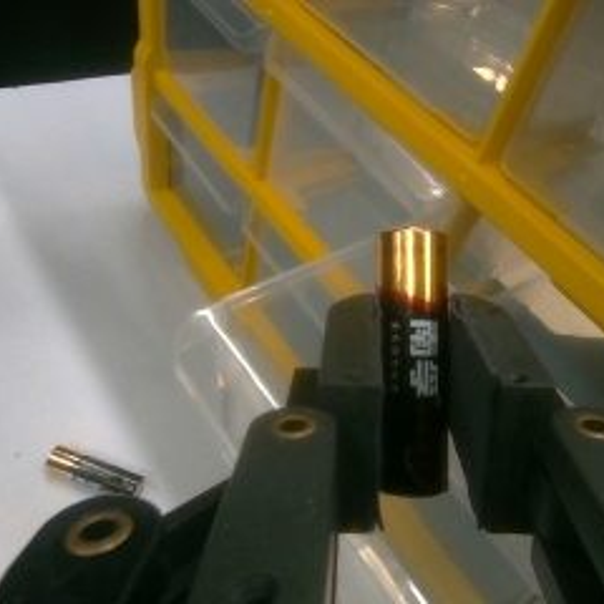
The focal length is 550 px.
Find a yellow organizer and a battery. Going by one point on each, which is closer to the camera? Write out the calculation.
Yellow organizer: at (527, 94), depth ≈ 16.1 cm
Battery: at (411, 255), depth ≈ 9.4 cm
Compare the depths: 9.4 < 16.1
Closer: battery
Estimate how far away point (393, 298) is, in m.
0.09
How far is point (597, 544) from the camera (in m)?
0.05
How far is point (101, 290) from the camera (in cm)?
36.8
